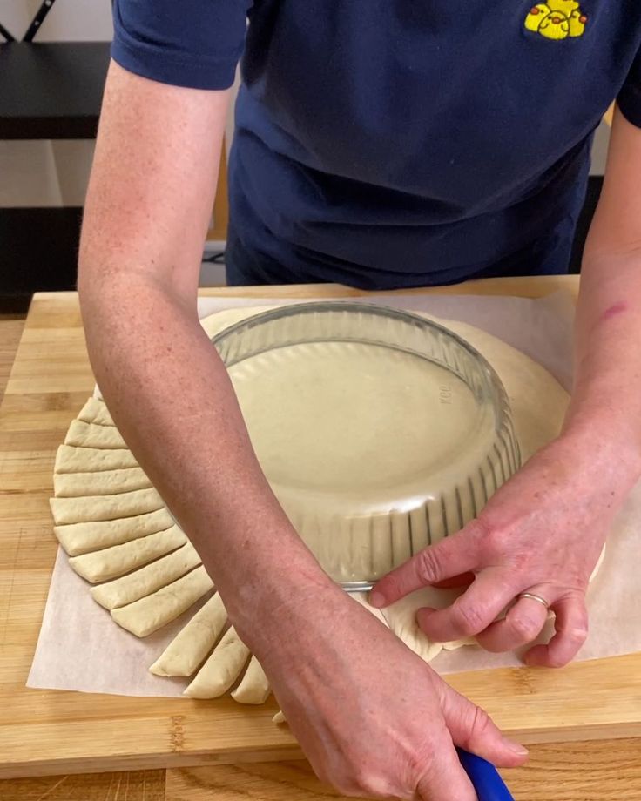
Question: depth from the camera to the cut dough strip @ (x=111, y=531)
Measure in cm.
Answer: Approximately 91.3 centimeters.

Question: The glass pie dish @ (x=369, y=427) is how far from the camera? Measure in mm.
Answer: Approximately 962 millimeters.

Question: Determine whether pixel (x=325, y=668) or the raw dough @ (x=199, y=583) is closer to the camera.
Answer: Pixel (x=325, y=668).

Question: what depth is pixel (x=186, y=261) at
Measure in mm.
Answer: Approximately 860 millimeters.

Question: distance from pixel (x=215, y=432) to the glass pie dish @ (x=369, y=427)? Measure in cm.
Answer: Approximately 20.0 centimeters.

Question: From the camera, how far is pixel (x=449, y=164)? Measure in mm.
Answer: Approximately 990 millimeters.

